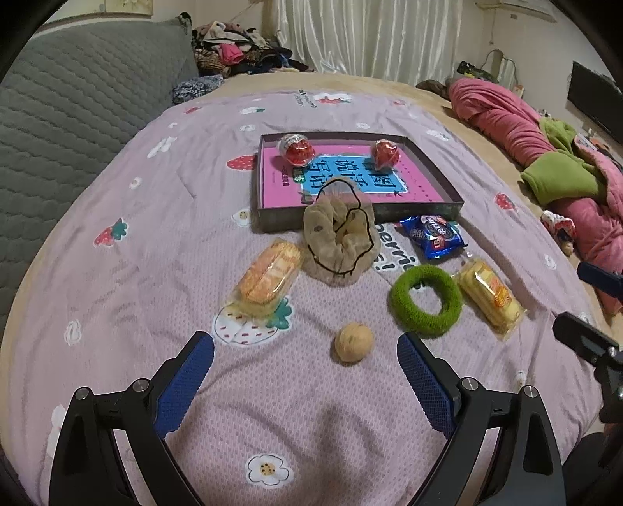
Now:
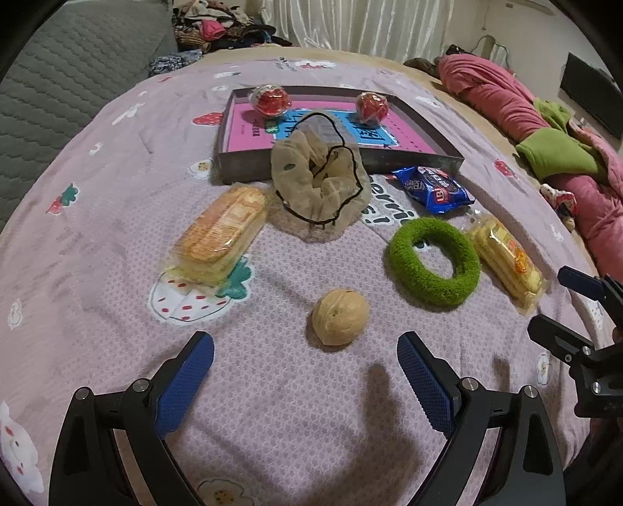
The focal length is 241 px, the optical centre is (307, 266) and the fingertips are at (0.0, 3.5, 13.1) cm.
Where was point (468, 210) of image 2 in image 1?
[462, 252]
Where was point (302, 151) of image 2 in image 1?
[327, 214]
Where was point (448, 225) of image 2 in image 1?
[440, 270]
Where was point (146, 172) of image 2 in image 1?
[193, 216]
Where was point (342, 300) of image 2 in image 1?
[355, 332]
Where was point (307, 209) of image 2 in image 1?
[331, 262]
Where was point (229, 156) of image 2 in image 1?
[268, 211]
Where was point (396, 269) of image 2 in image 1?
[396, 307]
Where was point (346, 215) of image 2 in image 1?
[361, 266]
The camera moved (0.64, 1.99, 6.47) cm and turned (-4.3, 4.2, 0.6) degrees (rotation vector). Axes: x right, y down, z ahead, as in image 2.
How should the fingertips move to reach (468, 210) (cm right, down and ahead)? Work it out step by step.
Same point in image 1: (462, 252)
Lens distortion: too large to triangulate
Depth: about 21.5 cm
Right of the camera: about 17.5 cm
Down from the camera: about -6.1 cm
From the fingertips = (right, down, depth) - fingertips = (17.5, -6.1, 21.5) - (0.0, 3.5, 13.1) = (17.5, -9.6, 8.4) cm
Is that point where the fingertips would close? no
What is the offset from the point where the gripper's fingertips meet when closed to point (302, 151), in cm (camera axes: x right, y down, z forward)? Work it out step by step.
Same point in image 1: (327, 214)
Lens distortion: too large to triangulate
Depth: about 18.0 cm
Right of the camera: about -0.4 cm
Down from the camera: about -9.4 cm
From the fingertips = (right, down, depth) - fingertips = (-0.4, -9.4, 18.0) - (0.0, 3.5, 13.1) = (-0.4, -12.9, 4.9) cm
Is that point where the fingertips would close? no
